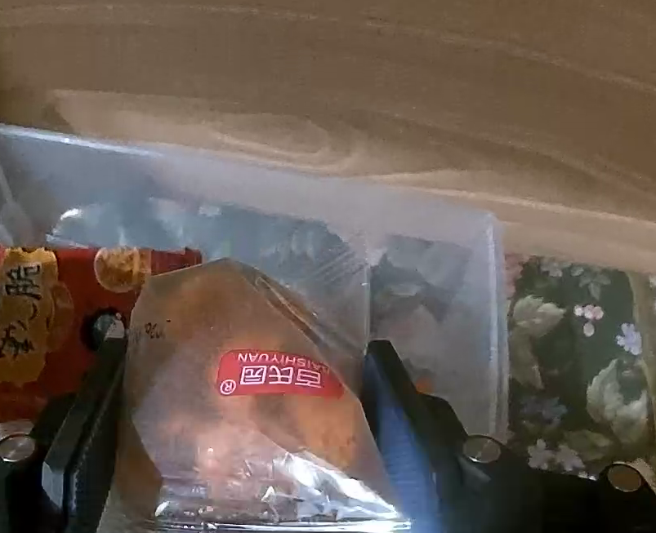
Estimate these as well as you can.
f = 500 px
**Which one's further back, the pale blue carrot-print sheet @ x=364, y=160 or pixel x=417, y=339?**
There isn't a pale blue carrot-print sheet in this view.

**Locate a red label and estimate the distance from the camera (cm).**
x=279, y=374, 9.2 cm

